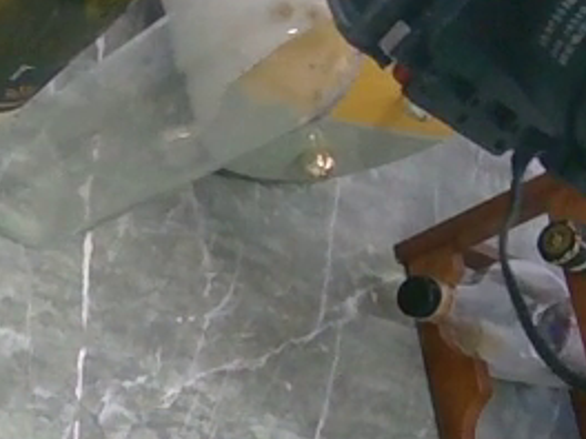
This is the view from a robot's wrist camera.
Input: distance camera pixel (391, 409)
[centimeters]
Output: Approx. 69.6 cm.
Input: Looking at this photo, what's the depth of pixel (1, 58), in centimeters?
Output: Approx. 34.0 cm.
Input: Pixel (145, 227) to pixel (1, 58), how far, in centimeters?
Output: Approx. 25.3 cm.
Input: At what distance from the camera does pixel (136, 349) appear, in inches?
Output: Approx. 21.0 in.
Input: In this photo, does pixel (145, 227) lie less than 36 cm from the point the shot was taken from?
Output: Nope.
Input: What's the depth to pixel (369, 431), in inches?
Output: Approx. 26.2 in.
